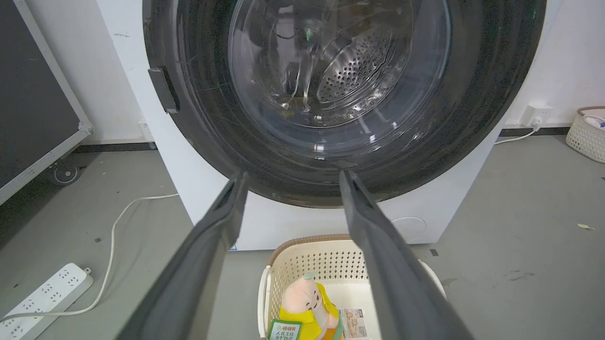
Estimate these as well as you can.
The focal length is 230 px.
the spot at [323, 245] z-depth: 0.494 m
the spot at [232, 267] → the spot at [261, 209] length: 0.220 m
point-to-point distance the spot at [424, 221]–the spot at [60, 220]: 1.149 m
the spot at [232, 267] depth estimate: 0.602 m
